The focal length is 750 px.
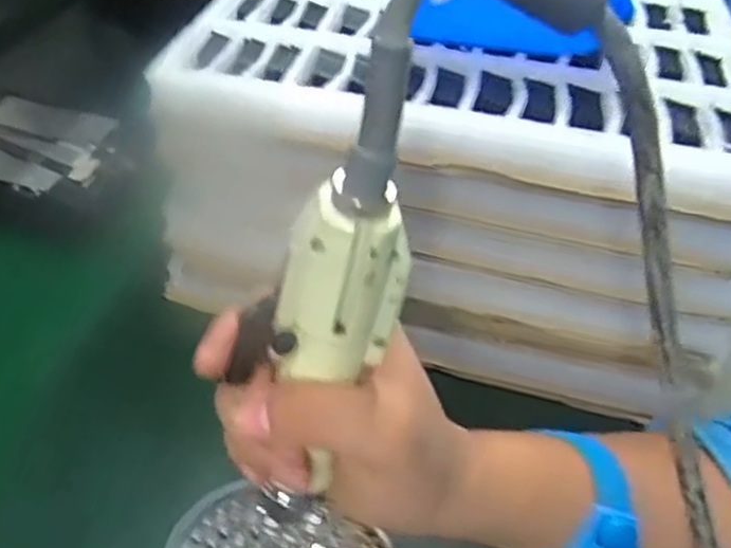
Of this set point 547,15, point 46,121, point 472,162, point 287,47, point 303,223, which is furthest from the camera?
point 46,121

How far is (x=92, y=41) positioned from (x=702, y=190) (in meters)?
1.118

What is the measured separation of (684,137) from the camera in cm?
40.9

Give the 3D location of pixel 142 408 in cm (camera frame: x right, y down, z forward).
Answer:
(-14.5, 8.8, 48.5)

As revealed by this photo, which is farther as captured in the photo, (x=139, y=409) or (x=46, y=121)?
(x=46, y=121)

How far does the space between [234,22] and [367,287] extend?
0.960 feet

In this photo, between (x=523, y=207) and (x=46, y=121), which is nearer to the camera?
(x=523, y=207)

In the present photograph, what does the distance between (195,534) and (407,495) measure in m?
0.145

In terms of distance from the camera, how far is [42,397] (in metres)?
0.493

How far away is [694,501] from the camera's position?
30.8cm

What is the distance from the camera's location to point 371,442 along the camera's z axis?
0.929 ft

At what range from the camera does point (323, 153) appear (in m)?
0.423

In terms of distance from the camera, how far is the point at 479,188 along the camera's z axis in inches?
16.40

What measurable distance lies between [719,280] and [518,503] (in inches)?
6.61

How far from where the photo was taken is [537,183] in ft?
1.333

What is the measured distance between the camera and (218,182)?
45.6 cm

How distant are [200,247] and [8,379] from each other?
0.165 meters

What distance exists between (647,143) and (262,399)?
0.511 feet

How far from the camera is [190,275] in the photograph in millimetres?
511

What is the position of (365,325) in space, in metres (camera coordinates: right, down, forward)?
(-0.001, 0.017, 0.268)

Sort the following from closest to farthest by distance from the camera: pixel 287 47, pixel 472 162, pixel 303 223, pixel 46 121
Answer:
pixel 303 223, pixel 472 162, pixel 287 47, pixel 46 121

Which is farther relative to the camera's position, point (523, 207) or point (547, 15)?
point (523, 207)

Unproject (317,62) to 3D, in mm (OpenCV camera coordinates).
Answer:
(-29, -128, 450)
